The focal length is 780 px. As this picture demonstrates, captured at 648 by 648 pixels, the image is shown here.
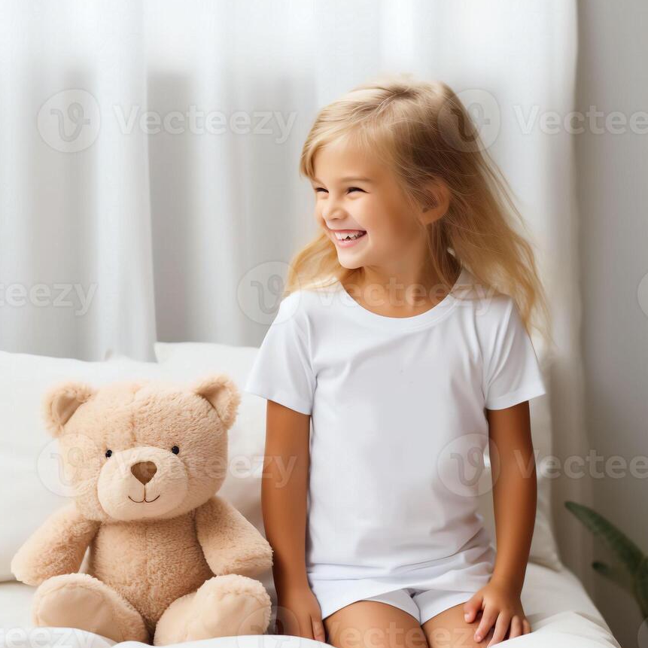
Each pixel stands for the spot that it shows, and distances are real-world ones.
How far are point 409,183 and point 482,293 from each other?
0.66 ft

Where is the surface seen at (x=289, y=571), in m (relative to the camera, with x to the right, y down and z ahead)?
(-0.04, 0.32, 1.01)

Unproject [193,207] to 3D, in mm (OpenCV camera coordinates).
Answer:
(-245, -219, 1461)

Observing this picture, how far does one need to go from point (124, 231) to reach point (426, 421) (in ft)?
2.22

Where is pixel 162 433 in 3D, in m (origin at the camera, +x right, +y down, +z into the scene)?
(-0.19, 0.13, 0.91)

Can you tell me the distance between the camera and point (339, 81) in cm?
142

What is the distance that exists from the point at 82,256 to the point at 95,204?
102 mm

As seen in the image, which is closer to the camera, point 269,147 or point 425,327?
point 425,327

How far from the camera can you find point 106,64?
1385 mm

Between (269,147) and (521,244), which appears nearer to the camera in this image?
(521,244)

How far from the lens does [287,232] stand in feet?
4.90

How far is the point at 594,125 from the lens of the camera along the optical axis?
153cm

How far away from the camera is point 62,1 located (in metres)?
1.40

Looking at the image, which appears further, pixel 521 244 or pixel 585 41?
pixel 585 41

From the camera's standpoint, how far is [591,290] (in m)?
1.57

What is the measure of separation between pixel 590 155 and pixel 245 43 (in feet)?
2.33

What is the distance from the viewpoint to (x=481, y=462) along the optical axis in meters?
1.06

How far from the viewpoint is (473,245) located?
43.2 inches

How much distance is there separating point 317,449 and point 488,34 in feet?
2.87

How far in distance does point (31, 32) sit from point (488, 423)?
41.4 inches

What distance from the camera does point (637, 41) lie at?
1.51 metres
